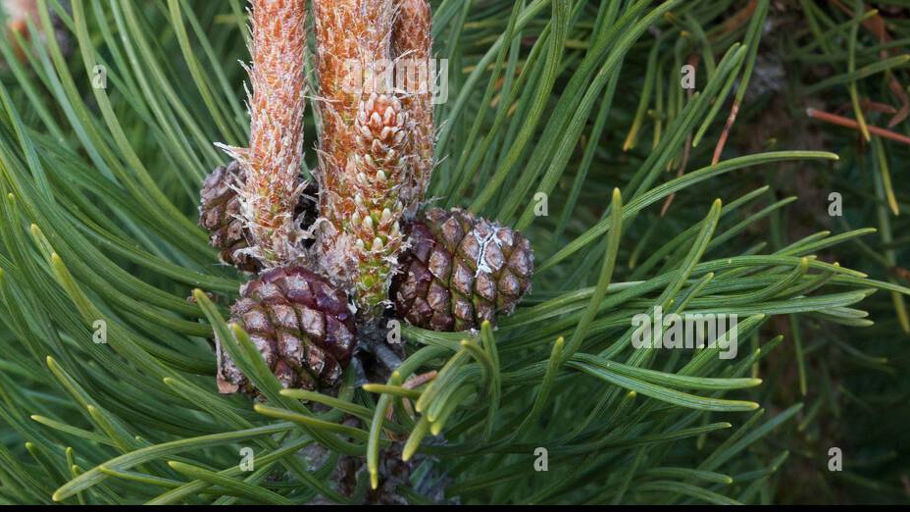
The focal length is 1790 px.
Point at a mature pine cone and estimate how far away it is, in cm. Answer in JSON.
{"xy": [292, 330], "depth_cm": 37.6}
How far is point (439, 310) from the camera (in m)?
0.391
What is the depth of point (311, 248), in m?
0.405
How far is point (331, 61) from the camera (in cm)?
37.8
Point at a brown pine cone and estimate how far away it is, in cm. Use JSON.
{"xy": [460, 271], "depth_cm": 38.9}
